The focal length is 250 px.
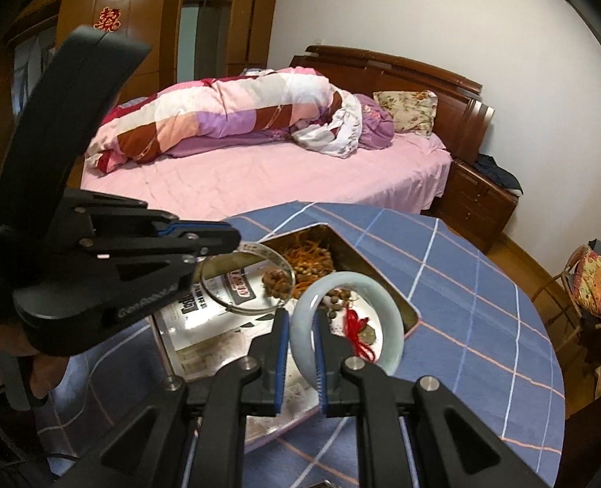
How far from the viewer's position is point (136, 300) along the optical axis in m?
0.074

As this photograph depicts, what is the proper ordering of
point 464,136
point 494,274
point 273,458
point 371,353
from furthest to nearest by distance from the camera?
point 464,136 → point 494,274 → point 371,353 → point 273,458

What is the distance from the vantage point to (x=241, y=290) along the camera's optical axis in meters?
0.232

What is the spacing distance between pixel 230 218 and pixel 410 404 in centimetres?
30.8

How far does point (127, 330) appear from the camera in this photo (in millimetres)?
172

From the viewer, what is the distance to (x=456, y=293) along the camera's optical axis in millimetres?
269

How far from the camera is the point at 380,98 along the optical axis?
59.72 inches

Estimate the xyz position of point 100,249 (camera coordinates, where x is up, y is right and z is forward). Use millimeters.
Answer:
(-1, -83, 77)

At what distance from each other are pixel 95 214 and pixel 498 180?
1.849 m

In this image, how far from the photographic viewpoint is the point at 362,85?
171.3 centimetres

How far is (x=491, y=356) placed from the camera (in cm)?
20.1

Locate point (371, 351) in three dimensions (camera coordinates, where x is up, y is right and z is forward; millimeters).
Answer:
(-95, 64, 198)

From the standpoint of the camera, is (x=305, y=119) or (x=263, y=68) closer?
(x=305, y=119)

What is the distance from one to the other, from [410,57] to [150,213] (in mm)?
2254

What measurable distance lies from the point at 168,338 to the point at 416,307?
256mm

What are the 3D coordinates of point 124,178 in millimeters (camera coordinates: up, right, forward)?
(233, -603, 666)

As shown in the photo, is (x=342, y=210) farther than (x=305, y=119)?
No

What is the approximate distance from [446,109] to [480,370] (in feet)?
5.845

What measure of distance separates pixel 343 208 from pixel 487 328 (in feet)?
0.890

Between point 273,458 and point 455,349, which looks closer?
point 273,458

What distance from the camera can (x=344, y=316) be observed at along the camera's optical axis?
0.230m

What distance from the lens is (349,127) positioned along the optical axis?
3.216 feet

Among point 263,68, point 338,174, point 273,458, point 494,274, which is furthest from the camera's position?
point 263,68
